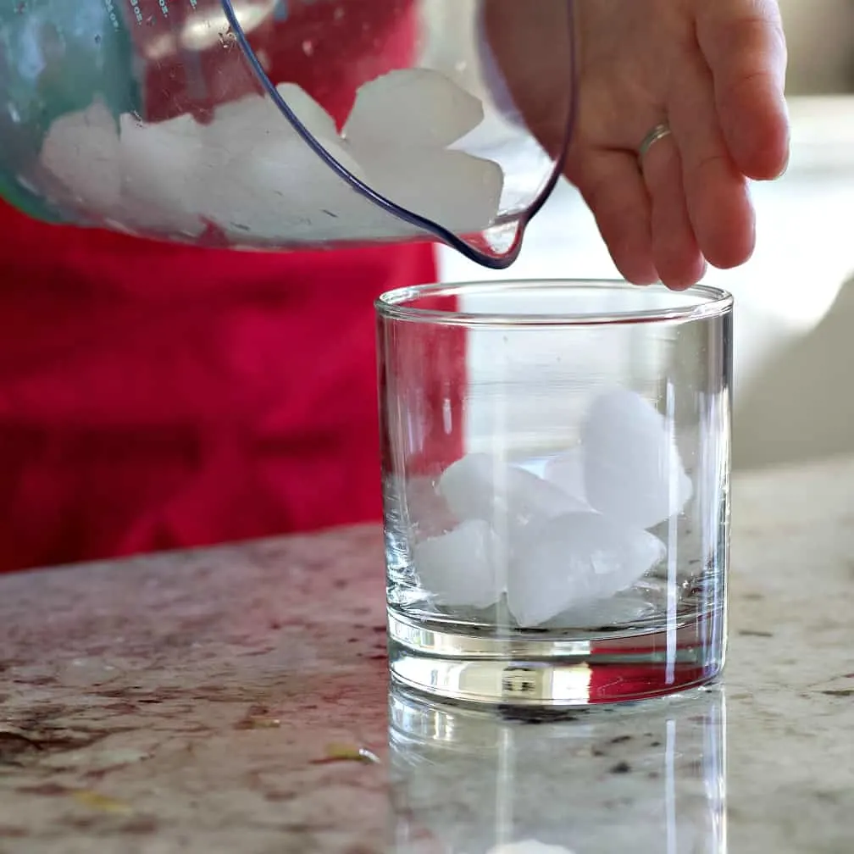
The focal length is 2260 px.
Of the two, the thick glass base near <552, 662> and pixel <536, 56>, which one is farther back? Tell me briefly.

Probably pixel <536, 56>.

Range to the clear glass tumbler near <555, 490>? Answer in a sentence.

That's 20.6in.

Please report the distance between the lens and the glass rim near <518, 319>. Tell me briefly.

Around 20.4in.

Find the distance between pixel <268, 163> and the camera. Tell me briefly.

Depth: 21.2in.

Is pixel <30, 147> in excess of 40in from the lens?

no

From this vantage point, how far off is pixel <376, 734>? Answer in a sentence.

The depth is 20.5in.

